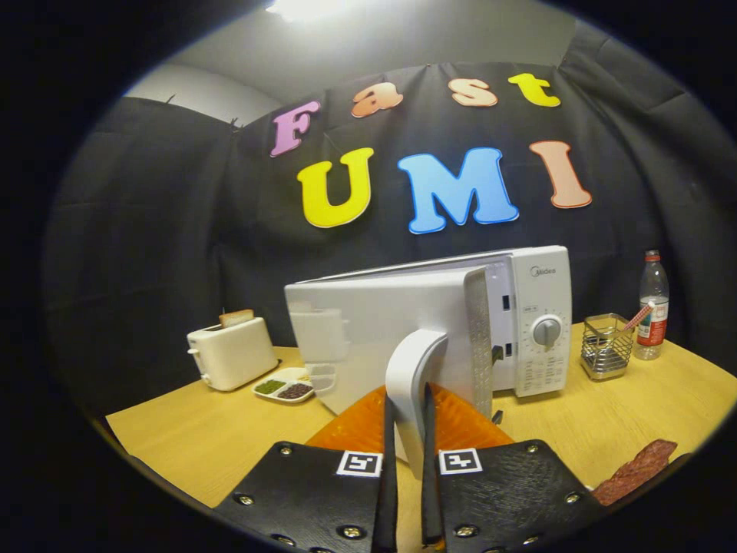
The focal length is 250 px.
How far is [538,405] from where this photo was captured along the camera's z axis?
0.24m

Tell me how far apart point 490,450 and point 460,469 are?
0.01 m

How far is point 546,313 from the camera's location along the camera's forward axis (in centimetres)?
23.6

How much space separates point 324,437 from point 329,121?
1.16 m

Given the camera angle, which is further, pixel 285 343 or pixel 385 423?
pixel 285 343

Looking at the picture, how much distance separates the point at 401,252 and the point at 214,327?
0.59m

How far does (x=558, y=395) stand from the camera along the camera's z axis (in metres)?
0.24

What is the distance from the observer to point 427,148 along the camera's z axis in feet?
2.40

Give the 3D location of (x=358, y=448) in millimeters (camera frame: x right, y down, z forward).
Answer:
(-7, 72, 72)

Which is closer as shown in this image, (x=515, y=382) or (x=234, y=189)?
(x=515, y=382)

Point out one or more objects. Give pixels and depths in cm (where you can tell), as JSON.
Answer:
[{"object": "food", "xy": [637, 470]}, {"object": "microwave", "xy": [518, 322], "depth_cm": 25.1}, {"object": "door handle", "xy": [411, 384], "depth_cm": 10.6}]

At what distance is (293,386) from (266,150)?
1119 millimetres

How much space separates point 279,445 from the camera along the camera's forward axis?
0.07 metres

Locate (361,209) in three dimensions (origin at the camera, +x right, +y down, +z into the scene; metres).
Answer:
(-0.027, -0.253, 0.805)

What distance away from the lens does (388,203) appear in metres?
0.77

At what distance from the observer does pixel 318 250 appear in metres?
0.86

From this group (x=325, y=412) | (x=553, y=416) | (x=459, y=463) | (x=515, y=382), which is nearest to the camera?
(x=459, y=463)

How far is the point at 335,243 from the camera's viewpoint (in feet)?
2.75
